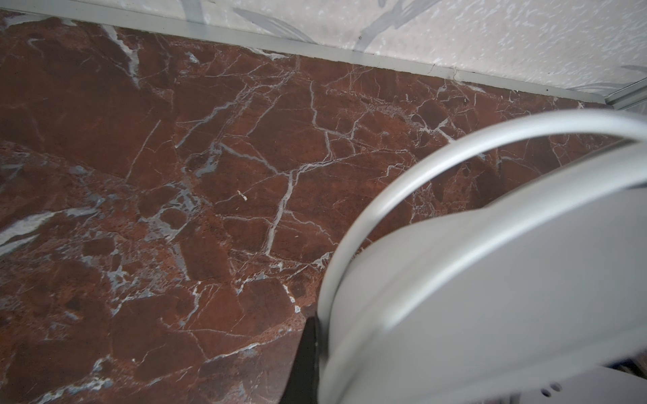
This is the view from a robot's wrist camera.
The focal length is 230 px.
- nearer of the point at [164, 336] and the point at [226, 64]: the point at [164, 336]
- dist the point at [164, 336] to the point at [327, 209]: 17 centimeters
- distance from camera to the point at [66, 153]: 19 centimeters
